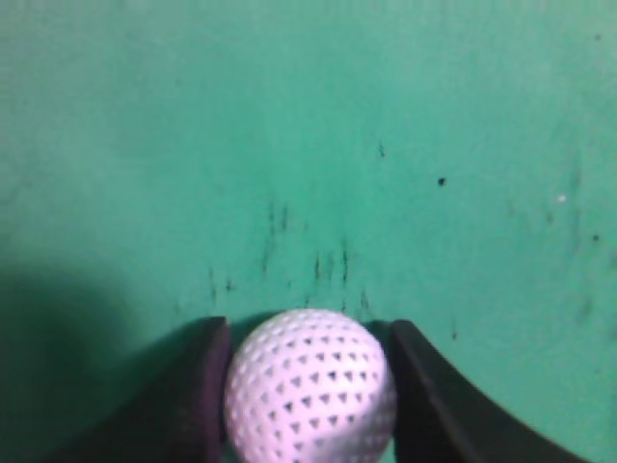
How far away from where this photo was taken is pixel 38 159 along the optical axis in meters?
0.125

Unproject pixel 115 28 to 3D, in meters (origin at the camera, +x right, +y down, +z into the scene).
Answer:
(-0.048, -0.046, 0.118)

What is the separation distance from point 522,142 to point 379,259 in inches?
1.86

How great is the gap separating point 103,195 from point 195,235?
2.6 cm

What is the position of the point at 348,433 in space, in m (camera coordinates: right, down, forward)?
(0.007, 0.042, 0.092)

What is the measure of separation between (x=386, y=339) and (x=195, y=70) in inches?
3.13

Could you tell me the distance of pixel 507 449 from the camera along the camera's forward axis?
0.067 meters

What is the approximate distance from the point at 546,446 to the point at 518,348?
0.069 m

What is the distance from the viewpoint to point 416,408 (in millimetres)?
86

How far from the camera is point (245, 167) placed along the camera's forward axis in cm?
12.4

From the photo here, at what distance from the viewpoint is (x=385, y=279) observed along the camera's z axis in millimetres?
130

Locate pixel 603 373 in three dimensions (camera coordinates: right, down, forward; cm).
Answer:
(8.2, 4.5, 13.4)

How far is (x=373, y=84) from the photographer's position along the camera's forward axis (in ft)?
0.391

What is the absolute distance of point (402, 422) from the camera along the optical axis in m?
0.096

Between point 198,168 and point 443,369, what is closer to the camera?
point 443,369

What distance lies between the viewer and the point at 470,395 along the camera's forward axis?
8.3cm

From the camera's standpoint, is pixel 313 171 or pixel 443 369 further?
pixel 313 171

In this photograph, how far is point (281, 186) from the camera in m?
0.125

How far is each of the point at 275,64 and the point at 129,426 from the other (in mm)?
86

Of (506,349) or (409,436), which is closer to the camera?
(409,436)

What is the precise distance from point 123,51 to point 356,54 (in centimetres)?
5.8
